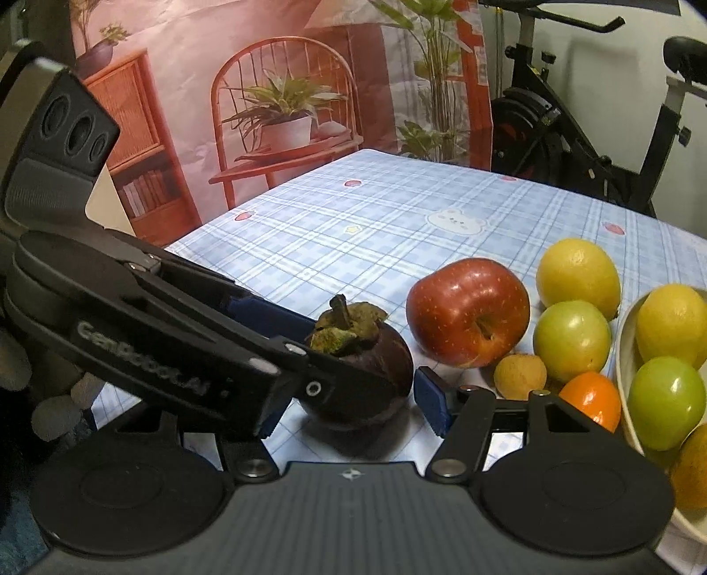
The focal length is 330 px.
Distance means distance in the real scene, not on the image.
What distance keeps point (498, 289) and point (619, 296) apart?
0.308 feet

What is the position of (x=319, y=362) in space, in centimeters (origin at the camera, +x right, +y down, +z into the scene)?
(-1.0, 2.2, 10.4)

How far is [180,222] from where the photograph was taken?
85.9 centimetres

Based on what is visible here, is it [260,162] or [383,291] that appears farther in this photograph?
[260,162]

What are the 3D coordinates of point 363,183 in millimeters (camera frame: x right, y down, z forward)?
(19, -156, 449)

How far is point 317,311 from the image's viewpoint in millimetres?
246

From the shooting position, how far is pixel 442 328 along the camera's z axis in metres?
0.156

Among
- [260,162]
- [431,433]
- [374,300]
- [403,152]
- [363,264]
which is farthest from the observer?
[403,152]

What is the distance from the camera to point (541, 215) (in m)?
0.309

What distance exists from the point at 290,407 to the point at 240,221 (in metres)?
0.304

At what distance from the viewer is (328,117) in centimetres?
84.8

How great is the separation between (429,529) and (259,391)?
4.8 centimetres

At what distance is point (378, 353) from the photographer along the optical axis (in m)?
0.127

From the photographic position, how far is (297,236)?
13.71 inches

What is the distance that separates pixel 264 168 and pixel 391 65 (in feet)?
1.608

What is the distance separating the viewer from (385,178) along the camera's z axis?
457 mm

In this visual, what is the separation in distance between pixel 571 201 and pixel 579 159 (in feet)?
1.676

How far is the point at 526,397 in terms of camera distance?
0.462 feet

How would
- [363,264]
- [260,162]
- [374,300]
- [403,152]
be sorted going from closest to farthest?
[374,300], [363,264], [260,162], [403,152]

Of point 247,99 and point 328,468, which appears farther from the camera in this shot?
point 247,99

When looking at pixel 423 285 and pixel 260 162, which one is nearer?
pixel 423 285

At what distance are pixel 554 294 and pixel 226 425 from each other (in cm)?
18.9

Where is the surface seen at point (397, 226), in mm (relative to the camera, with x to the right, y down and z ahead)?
(48, -69, 332)
